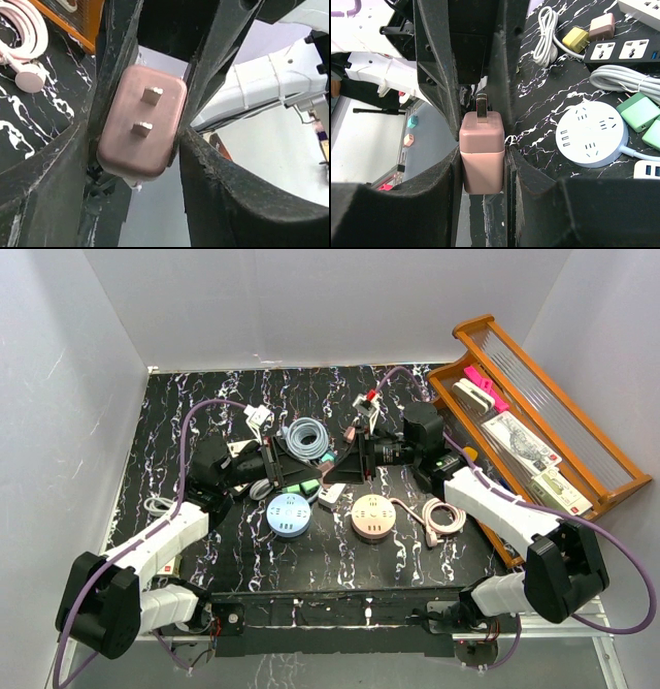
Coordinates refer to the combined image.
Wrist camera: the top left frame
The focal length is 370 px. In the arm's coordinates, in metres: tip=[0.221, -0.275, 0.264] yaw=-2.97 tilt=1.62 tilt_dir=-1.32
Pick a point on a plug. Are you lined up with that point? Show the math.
Plug: pixel (138, 122)
Where the gripper would land, going straight down: (131, 133)
Error right in the image: about -0.008 m
Error up in the image: about -0.004 m
Image right, in the arm's axes = (cos(yaw), sin(yaw)) = (cos(-2.97), sin(-2.97)) = (-0.985, -0.171)
Image up, in the arm's axes = (-sin(yaw), cos(yaw)) = (0.171, -0.985)
Move = error right * image right + error up * image up = -0.008 * (-0.985, -0.171) + (-0.004) * (0.171, -0.985) = (0.007, 0.005) m
Target = tip + move = (0.221, -0.275) + (0.007, 0.005) = (0.228, -0.270) m
Distance to move = sqrt(0.007^2 + 0.005^2) = 0.009 m
Lined up (within 0.02 m)? 0.009 < 0.02, so yes
